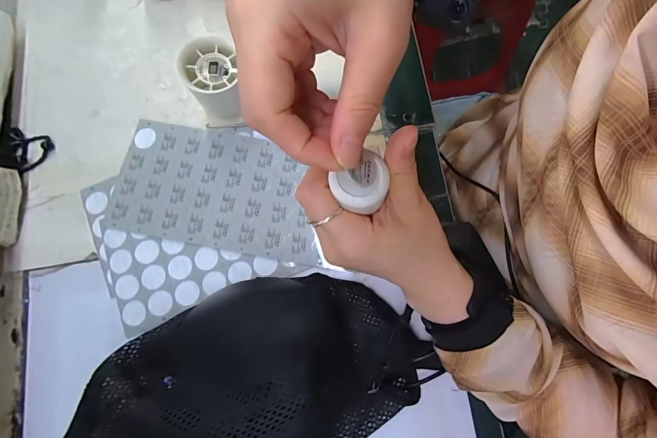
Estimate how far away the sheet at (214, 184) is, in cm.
32.9
